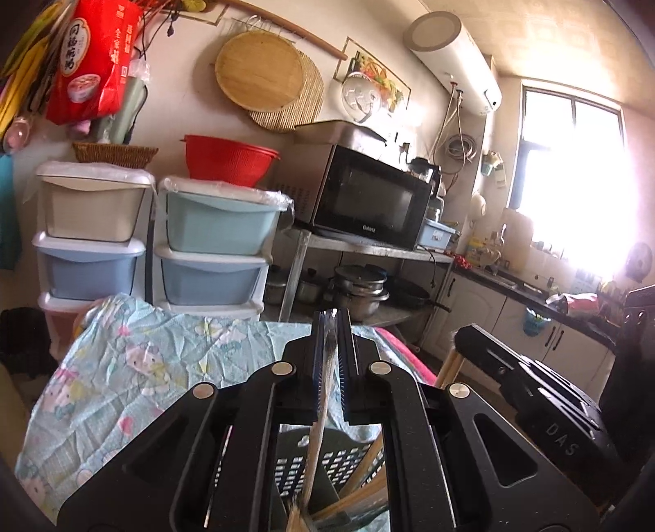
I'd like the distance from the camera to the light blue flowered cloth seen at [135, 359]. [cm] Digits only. 31.5
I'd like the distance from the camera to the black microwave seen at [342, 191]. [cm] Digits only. 72.7
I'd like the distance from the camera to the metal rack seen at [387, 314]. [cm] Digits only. 123.1
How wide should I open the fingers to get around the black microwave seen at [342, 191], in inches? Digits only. 9.9
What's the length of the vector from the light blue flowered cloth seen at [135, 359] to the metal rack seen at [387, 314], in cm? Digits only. 111.9
